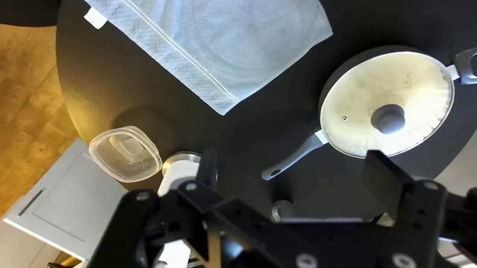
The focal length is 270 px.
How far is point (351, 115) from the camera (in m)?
0.677
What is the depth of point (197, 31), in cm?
57.3
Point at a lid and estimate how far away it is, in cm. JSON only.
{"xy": [388, 91], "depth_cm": 63.5}
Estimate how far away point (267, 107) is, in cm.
68.0
